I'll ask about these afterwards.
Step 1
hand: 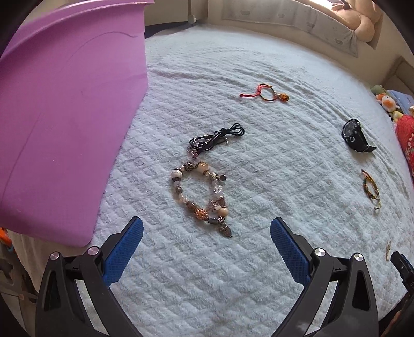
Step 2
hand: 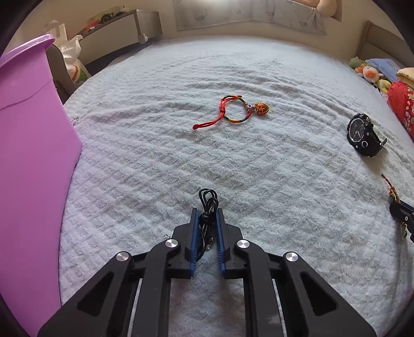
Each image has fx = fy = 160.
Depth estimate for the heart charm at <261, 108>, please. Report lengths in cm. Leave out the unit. 19.2
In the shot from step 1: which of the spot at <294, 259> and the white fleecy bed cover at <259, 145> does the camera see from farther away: white fleecy bed cover at <259, 145>
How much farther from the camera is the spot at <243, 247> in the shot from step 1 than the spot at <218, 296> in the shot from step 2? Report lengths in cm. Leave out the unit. 5.1
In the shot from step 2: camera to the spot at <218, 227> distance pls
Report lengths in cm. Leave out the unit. 9.6
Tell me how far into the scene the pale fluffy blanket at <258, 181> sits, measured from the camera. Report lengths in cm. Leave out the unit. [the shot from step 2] 13.6
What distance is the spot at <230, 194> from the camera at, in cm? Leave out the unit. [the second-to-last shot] 16.5
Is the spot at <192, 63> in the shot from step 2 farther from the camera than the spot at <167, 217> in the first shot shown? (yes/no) Yes.
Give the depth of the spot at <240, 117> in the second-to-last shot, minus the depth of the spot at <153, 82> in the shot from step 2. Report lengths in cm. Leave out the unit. -6.2
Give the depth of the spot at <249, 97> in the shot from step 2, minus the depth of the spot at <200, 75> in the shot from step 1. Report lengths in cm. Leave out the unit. -6.9
